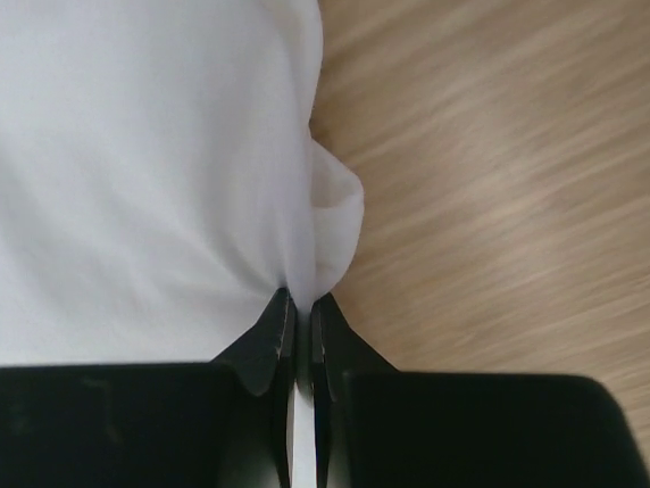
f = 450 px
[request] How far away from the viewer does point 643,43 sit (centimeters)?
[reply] 12.9 cm
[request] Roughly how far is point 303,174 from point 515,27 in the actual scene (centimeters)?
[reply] 7.5 cm
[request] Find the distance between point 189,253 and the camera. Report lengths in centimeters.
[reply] 15.5 cm
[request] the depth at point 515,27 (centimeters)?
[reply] 13.0 cm
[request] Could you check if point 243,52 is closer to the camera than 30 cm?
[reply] yep
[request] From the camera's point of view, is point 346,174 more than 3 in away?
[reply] yep
